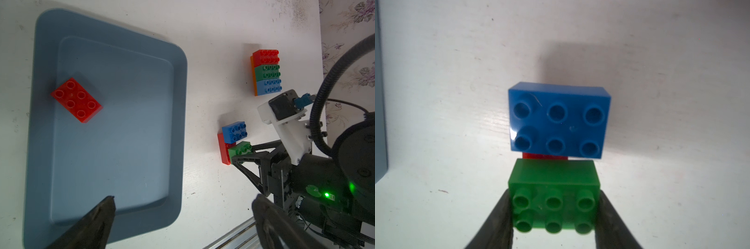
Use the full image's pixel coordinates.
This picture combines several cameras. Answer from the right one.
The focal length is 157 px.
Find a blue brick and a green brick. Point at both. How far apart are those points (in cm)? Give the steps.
Blue brick: at (559, 120), depth: about 7.1 cm
Green brick: at (553, 180), depth: about 7.6 cm
Offset across the image: about 2.7 cm
Depth offset = 7.6 - 7.1 = 0.5 cm
Total distance = sqrt(offset across the image^2 + depth offset^2) = sqrt(2.7^2 + 0.5^2) = 2.7 cm
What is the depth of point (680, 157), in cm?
11.9
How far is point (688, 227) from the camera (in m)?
0.141
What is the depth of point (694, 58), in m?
0.096
